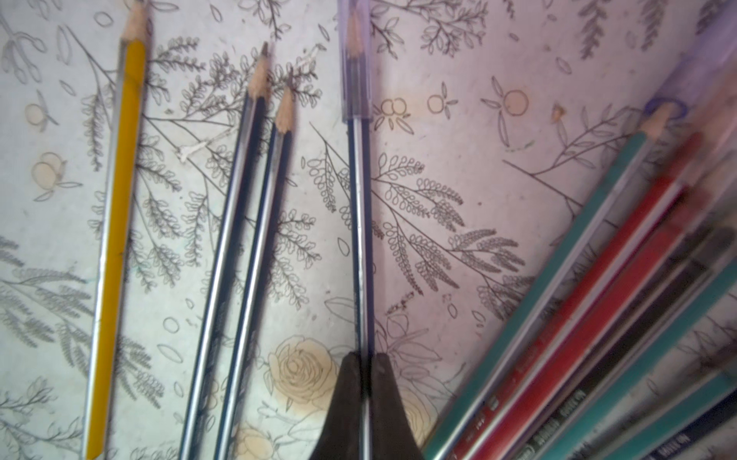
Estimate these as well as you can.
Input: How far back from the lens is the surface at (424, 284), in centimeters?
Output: Close to 10 centimeters.
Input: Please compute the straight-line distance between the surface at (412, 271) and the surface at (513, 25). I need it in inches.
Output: Straight line: 3 inches.
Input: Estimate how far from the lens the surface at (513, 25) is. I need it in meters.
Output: The depth is 0.09 meters.
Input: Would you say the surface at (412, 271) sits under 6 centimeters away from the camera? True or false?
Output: False
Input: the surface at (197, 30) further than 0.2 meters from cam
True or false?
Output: False
